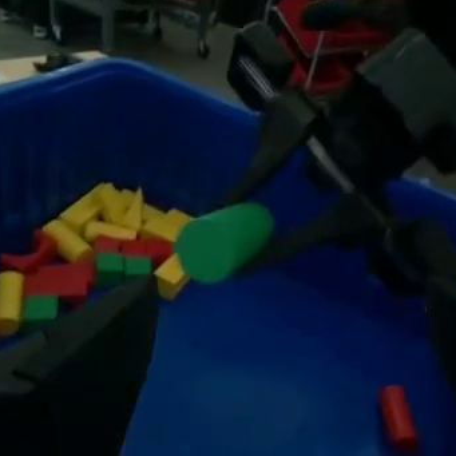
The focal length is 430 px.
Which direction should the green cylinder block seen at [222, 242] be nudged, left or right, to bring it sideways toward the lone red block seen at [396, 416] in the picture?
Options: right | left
right
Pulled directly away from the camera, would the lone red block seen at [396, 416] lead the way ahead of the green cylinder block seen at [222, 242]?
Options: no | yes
yes
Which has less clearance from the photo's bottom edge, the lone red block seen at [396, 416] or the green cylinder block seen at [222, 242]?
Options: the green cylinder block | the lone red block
the lone red block
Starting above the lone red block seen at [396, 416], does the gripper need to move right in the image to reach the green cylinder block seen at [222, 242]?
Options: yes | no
no
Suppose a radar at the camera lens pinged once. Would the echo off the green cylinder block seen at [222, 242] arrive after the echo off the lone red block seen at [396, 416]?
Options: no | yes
no
